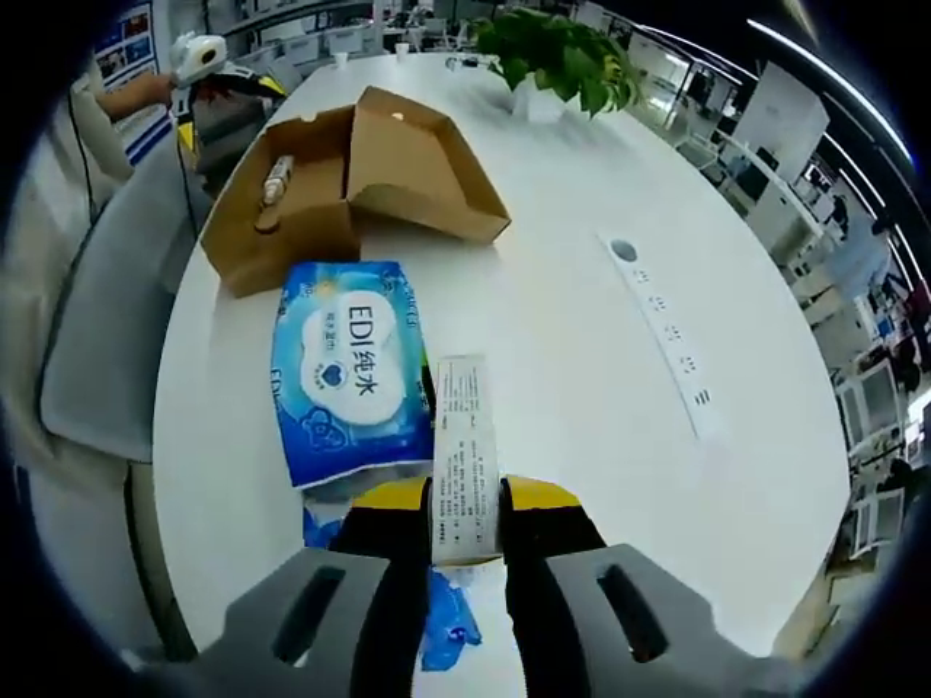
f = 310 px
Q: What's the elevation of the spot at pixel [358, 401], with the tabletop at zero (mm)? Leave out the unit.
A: 44
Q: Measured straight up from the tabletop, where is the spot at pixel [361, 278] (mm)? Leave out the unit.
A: 41
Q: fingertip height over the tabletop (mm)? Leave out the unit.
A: 101
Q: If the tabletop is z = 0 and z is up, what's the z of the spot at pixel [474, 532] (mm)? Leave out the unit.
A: 124
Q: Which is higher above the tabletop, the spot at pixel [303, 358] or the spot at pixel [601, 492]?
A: spot at pixel [303, 358]
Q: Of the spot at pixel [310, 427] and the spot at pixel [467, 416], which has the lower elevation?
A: spot at pixel [310, 427]
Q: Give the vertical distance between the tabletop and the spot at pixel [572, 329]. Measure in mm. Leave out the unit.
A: 0
